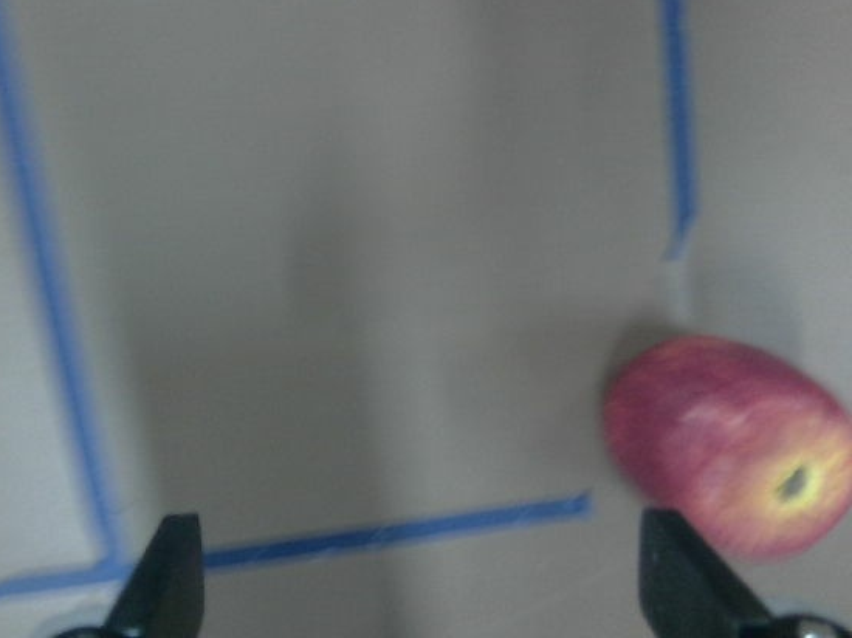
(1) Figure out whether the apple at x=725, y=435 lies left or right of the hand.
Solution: Right.
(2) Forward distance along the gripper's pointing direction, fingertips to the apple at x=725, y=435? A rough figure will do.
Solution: 7 cm.
